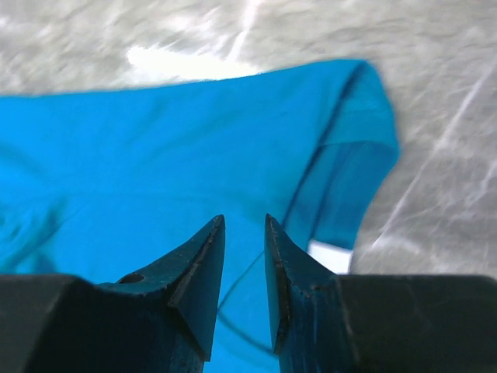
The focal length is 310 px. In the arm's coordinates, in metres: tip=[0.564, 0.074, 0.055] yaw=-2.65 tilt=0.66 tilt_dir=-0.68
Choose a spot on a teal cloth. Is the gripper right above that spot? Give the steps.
Teal cloth: pixel (112, 176)
Where the gripper would land: (260, 203)
Error right in the picture ≈ -0.103 m
Error up in the picture ≈ 0.009 m
Picture right, in the arm's axes = (cos(yaw), sin(yaw)) = (cos(-2.65), sin(-2.65)) = (-0.882, -0.472)
Picture up, in the arm's axes = (-sin(yaw), cos(yaw)) = (0.472, -0.882)
Move = error right × picture right + error up × picture up = -0.103 × (-0.882, -0.472) + 0.009 × (0.472, -0.882) = (0.095, 0.041) m
Goal = tip + move = (0.564, 0.074) + (0.095, 0.041) = (0.659, 0.115) m
Distance to move = √(0.095² + 0.041²) = 0.103 m
Lined up (within 0.02 m)? 0.103 ≥ 0.02, so no
